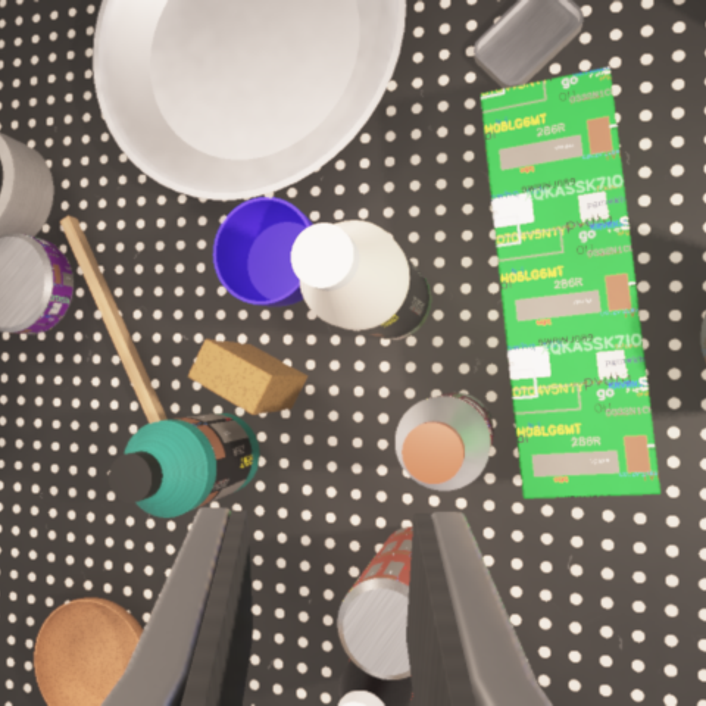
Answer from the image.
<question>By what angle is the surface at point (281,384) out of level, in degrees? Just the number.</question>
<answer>90</answer>
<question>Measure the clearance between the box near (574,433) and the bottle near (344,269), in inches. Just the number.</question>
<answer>1.9</answer>
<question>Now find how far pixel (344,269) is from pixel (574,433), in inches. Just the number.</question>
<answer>6.9</answer>
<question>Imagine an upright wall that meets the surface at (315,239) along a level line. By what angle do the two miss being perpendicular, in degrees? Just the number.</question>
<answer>0</answer>
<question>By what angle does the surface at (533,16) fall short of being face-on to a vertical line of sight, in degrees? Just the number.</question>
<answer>0</answer>
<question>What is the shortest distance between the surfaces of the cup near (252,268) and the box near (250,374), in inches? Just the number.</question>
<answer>1.3</answer>
